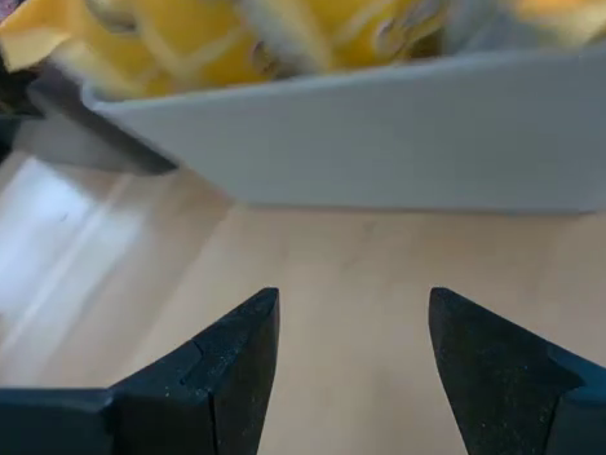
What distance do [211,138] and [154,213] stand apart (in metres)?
0.098

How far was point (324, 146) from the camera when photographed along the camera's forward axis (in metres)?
0.137

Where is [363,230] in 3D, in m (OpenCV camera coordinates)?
(0.026, 0.001, 0.175)

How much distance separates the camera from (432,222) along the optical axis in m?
0.164

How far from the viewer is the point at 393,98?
10.8 cm

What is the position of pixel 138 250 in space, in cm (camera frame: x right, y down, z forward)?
(-8.7, 1.2, 22.4)

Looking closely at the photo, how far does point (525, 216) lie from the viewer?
0.150 meters

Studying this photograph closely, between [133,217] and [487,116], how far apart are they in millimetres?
196

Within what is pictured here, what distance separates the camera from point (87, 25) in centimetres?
15.3

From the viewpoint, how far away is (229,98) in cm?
12.5

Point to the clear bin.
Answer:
(439, 141)

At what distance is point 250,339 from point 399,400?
8.5 centimetres

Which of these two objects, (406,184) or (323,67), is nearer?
(323,67)

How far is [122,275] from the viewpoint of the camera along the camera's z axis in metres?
0.219

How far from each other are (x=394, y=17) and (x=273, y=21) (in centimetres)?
3.6

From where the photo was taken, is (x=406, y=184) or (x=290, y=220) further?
(x=290, y=220)

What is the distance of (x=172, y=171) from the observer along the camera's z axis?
24.4 cm

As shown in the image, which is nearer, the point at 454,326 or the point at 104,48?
the point at 454,326
